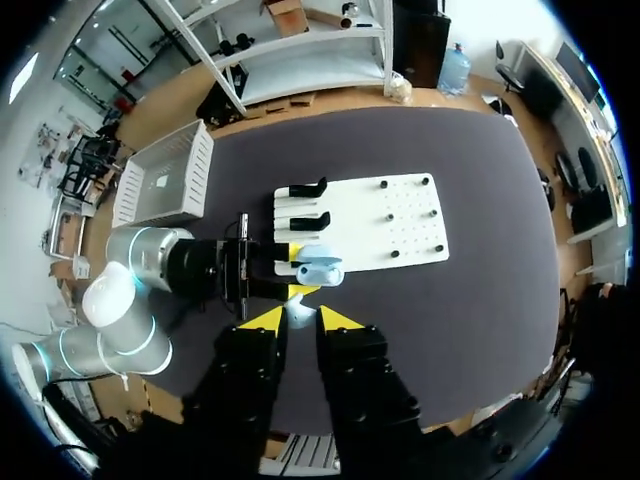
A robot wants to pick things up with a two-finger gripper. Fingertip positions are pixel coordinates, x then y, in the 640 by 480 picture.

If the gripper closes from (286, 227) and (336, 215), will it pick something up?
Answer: Yes

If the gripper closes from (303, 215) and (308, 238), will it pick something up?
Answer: Yes

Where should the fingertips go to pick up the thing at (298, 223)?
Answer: [[310, 214], [313, 237]]

